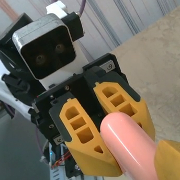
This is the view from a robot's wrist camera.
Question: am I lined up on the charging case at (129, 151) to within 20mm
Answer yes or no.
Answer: No.

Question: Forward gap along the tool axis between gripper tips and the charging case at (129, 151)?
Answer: 1.2cm.

